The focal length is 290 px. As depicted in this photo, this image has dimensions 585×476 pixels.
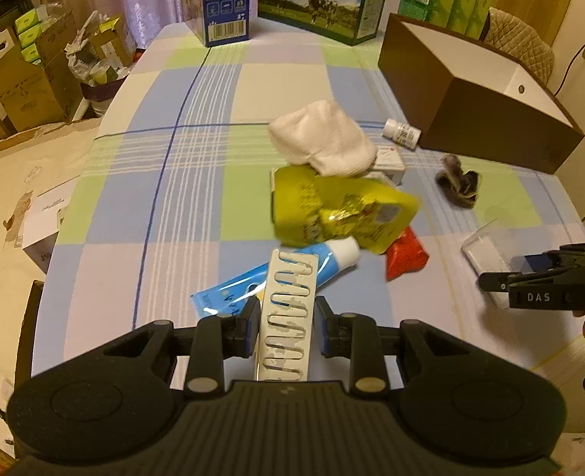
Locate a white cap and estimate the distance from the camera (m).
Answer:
[344, 252], 0.230 m

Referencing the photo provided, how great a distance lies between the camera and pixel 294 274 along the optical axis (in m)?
0.151

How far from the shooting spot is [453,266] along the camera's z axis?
0.262 metres

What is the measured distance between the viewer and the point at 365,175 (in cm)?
27.1

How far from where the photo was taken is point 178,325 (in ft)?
0.702

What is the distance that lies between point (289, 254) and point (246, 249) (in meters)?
0.109

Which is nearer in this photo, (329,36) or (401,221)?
(401,221)

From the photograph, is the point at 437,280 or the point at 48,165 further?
the point at 48,165

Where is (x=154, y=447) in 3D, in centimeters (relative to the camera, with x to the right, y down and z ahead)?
(-2.6, 3.9, 3.8)

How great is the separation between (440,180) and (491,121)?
120 mm

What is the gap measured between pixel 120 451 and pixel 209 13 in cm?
58.7

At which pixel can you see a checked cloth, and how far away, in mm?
[187, 151], 313 mm

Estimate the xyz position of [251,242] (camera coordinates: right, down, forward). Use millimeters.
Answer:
(-37, 4, 260)

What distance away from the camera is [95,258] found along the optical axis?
234 millimetres

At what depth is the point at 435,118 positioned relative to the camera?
30.4cm

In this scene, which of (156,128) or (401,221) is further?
(156,128)

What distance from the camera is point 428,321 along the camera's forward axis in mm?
230

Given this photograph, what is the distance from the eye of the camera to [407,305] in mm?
238

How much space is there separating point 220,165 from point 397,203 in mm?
196

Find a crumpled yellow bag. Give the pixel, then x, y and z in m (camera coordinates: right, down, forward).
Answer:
[333,208], at (0.031, -0.022, 0.219)
